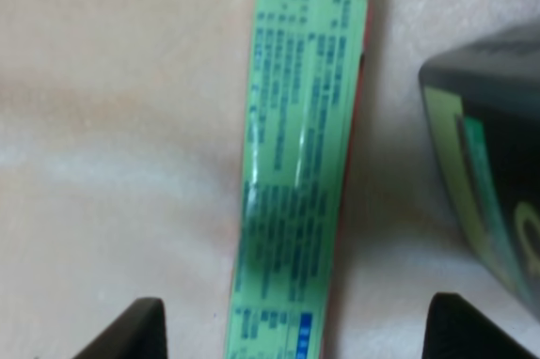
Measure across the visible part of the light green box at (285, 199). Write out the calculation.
Actual span ≈ 2.7 cm
Edge pixels: (241, 195), (340, 204)
Span in the image = √((340 − 241)² + (204 − 195)²) = 99 px
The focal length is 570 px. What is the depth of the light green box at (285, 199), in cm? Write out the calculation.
Depth = focal length × actual span ÷ span in the image = 570 × 2.7 ÷ 99 = 15.5 cm
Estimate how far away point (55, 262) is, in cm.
17.6
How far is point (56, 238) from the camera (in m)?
0.174
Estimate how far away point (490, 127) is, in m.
0.114
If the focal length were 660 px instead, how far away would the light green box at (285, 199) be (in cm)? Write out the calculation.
Depth = focal length × actual span ÷ span in the image = 660 × 2.7 ÷ 99 = 18.0 cm
